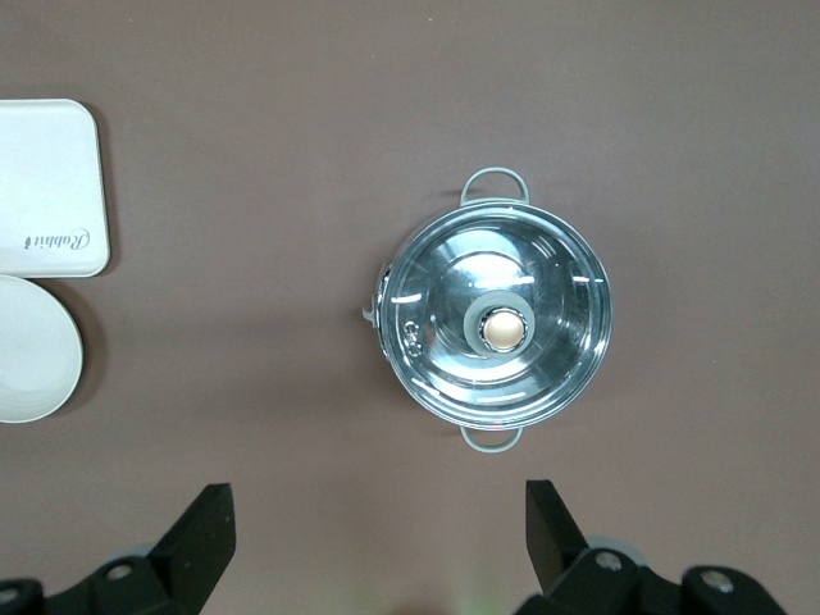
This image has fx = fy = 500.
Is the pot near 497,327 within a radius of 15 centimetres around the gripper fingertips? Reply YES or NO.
NO.
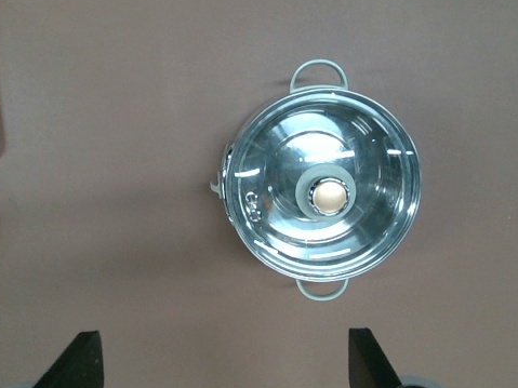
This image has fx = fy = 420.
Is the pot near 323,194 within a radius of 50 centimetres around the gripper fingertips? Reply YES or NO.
YES.
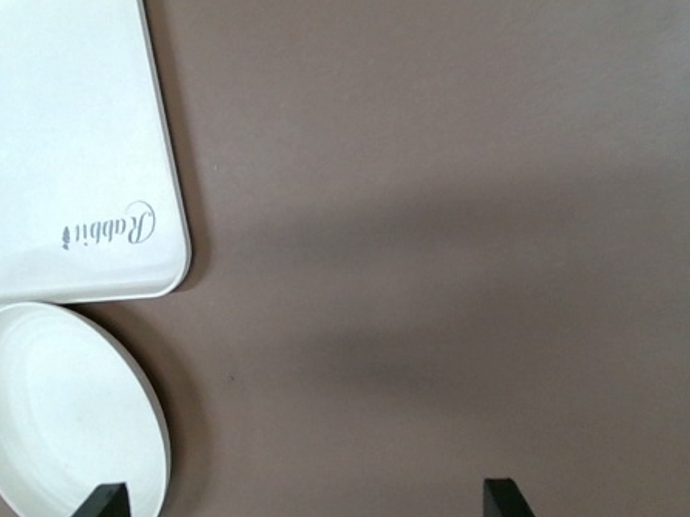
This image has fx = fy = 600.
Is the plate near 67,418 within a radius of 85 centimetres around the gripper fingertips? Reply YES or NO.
YES.
